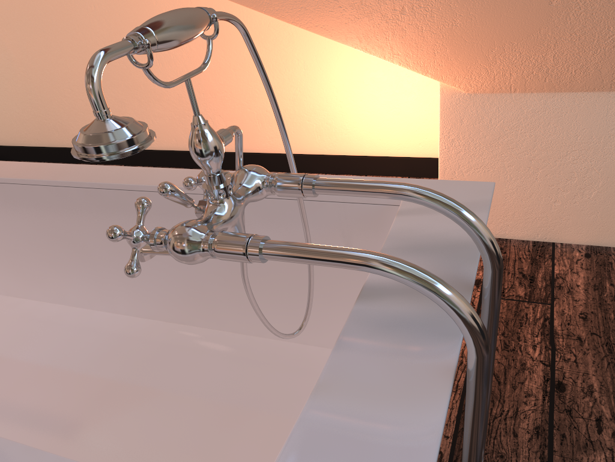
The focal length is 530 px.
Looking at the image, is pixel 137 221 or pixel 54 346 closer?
pixel 137 221

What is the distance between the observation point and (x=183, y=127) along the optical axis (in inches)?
114

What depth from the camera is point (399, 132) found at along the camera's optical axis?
2476 millimetres

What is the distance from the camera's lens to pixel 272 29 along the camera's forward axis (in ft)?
7.90

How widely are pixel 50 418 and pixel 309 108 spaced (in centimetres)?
187

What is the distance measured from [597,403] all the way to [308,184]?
3.58ft

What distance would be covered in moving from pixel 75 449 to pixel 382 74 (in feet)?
6.31

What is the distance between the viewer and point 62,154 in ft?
10.9

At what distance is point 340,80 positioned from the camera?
2432 mm

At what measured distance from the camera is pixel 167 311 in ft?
4.32

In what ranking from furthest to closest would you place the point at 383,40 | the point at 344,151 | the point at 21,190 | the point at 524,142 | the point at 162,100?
the point at 162,100 → the point at 344,151 → the point at 524,142 → the point at 383,40 → the point at 21,190

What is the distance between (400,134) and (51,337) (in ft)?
5.73

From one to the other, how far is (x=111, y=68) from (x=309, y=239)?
2386 mm

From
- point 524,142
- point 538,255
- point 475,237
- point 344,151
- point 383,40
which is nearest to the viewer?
point 475,237

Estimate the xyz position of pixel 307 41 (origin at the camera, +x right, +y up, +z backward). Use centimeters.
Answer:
(0, 94, -238)

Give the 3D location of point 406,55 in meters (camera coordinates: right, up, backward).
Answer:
(0.30, 0.60, -1.62)

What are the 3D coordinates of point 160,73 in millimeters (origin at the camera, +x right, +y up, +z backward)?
(-761, 921, -2748)

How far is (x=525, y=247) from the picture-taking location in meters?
1.94

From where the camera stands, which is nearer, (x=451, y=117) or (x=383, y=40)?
(x=383, y=40)

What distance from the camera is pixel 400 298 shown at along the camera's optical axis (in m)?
0.69

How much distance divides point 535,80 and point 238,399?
1.27 meters

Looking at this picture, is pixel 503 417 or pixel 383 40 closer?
pixel 503 417

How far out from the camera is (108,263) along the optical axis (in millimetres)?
1316
